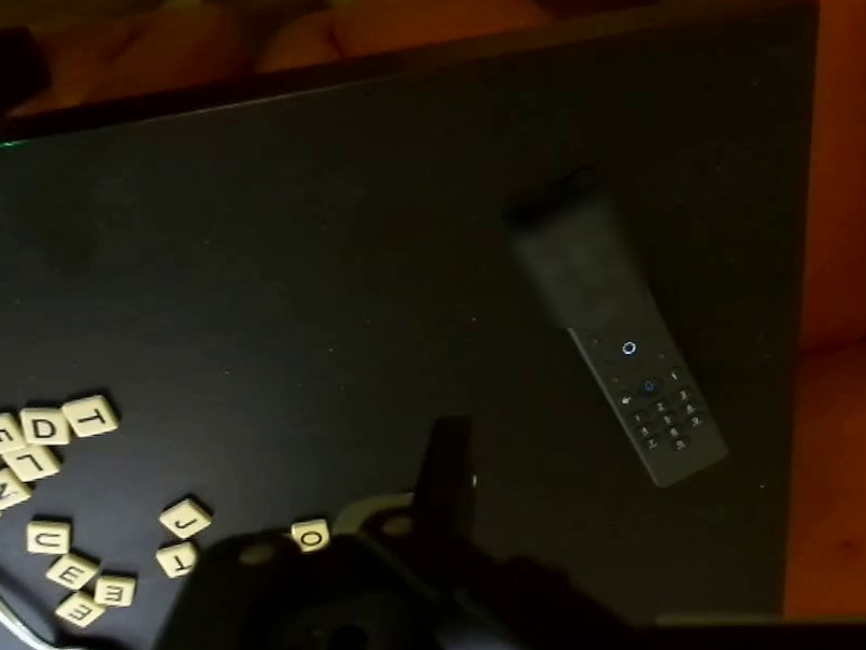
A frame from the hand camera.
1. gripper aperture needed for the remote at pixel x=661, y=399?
4.4cm.
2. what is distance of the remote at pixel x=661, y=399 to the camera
41.0cm.
